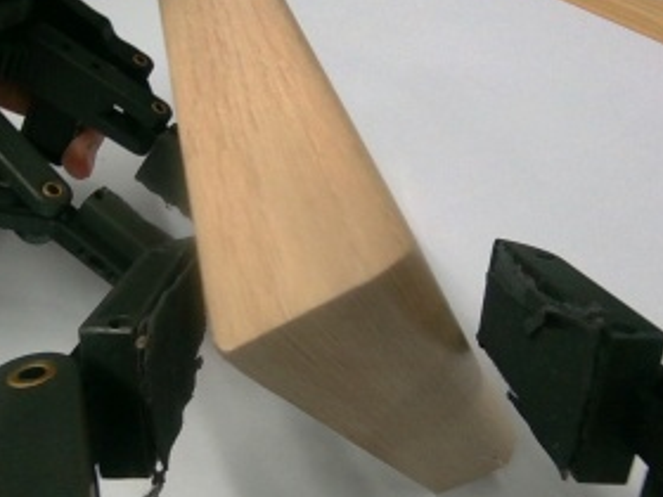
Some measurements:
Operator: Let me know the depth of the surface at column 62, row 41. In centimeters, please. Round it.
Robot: Approximately 16 centimeters
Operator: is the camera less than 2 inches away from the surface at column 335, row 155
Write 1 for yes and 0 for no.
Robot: 0
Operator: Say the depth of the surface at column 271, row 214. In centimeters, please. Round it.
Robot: Approximately 7 centimeters
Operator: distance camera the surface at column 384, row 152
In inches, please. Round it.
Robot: Approximately 10 inches
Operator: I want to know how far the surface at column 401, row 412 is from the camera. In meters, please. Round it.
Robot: Approximately 0.10 meters
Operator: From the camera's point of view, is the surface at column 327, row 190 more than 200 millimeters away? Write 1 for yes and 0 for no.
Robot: 0
